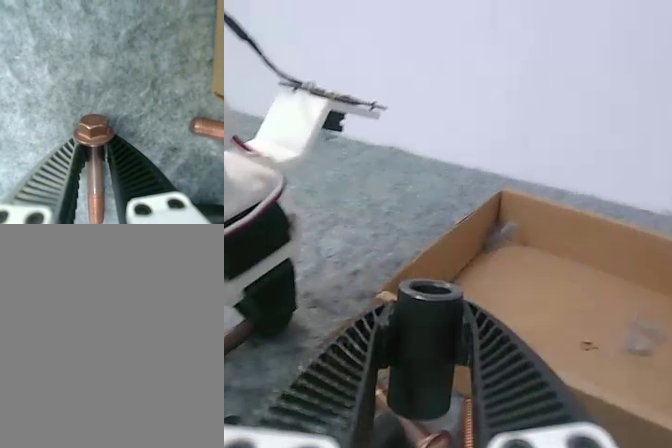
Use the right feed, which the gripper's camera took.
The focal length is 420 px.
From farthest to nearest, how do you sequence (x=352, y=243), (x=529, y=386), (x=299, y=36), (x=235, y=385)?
(x=299, y=36) → (x=352, y=243) → (x=235, y=385) → (x=529, y=386)

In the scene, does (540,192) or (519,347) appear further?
(540,192)

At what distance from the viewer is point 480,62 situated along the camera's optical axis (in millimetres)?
377

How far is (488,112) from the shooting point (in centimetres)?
39.7

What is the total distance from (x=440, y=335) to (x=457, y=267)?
165 millimetres

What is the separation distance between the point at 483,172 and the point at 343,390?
1.138 feet

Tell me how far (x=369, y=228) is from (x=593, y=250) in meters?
0.16

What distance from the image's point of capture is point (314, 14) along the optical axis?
42.2 centimetres

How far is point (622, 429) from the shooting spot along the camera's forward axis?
0.16 meters

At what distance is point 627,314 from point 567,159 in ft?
0.57

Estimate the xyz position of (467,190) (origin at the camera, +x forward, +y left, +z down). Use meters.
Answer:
(0.378, -0.017, -0.030)

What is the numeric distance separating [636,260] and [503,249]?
0.09m

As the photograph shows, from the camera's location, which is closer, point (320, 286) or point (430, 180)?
point (320, 286)

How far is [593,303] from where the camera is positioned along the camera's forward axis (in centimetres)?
26.1

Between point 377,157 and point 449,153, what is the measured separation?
0.244ft

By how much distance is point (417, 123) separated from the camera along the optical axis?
1.412 ft

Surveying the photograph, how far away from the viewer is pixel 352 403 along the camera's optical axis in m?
0.08

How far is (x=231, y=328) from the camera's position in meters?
0.22

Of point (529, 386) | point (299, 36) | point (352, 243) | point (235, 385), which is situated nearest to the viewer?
point (529, 386)

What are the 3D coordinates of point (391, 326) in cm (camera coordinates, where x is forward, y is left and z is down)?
(11.3, 1.5, 2.8)

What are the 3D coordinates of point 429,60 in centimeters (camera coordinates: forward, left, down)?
(39.6, 1.7, -15.4)

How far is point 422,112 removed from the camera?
42.3 cm
